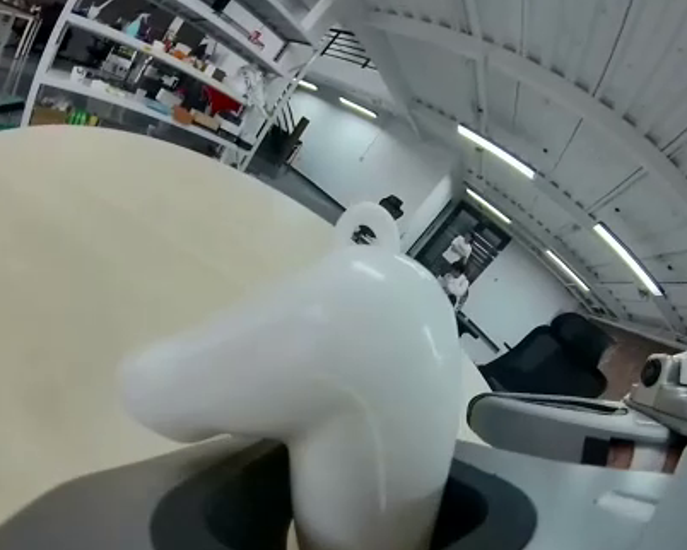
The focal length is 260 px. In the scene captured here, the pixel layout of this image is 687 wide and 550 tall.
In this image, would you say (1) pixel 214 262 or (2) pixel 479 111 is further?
(2) pixel 479 111

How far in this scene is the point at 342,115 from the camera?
567.1 centimetres

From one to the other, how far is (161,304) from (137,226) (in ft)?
0.402

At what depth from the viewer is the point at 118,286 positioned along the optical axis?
0.533 ft

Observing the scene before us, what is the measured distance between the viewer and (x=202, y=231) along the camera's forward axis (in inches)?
12.46

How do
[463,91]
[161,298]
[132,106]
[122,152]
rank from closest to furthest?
[161,298]
[122,152]
[132,106]
[463,91]

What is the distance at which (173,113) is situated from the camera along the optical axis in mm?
1693

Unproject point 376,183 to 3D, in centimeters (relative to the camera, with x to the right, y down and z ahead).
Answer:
(72.3, -199.7, 548.7)

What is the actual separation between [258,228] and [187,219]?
0.148 m

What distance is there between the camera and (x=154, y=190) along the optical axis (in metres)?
0.318

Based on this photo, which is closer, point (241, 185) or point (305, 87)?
point (241, 185)

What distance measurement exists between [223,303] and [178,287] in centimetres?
4.4

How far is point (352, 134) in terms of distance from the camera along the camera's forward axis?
561.2cm

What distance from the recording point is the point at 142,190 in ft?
0.973

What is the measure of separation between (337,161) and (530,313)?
576.6cm

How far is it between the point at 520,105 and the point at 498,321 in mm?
4775

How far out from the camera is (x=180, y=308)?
0.623 ft

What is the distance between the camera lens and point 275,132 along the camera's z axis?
538.9 cm

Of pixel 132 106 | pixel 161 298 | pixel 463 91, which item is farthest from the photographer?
pixel 463 91

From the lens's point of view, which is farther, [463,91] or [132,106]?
[463,91]

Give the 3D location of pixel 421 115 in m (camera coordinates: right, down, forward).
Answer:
(1.379, -2.866, 4.182)

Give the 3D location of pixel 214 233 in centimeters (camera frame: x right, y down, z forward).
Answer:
(-17.7, -6.0, 33.2)

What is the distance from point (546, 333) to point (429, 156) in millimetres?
4886
